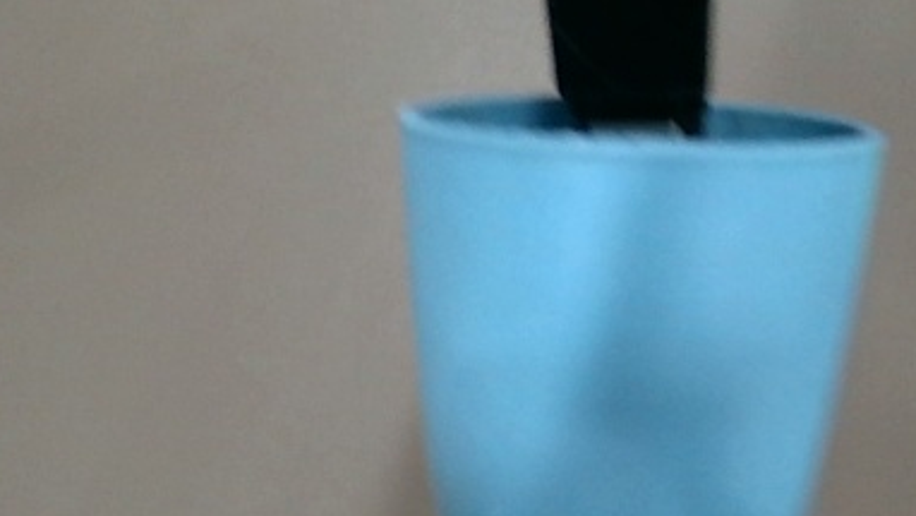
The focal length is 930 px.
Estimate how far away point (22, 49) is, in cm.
64.4
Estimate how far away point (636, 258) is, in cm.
15.0
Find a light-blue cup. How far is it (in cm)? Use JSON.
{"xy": [636, 301], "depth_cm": 15.3}
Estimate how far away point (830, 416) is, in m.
0.628
